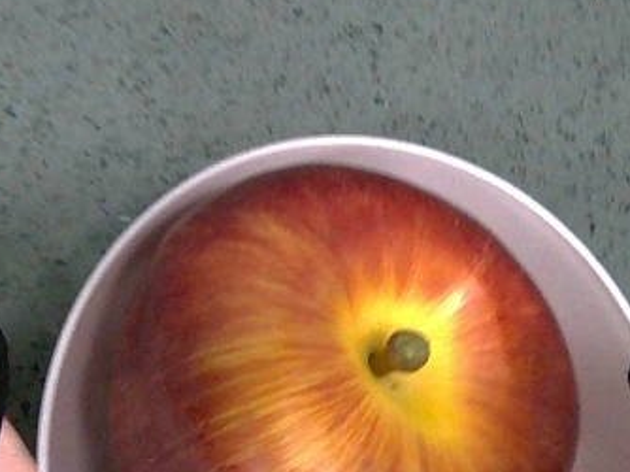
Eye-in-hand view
Question: How far does the apple at pixel (x=344, y=420) lie from the point of view of this shot?
A) 2.2 inches B) 4.0 inches C) 1.2 inches D) 0.6 inches
Answer: B

Question: Give me the in-plane correction for aiming the gripper at the apple at pixel (x=344, y=420). Answer in inches.
Answer: Right by 0.1 inches / down by 0.3 inches.

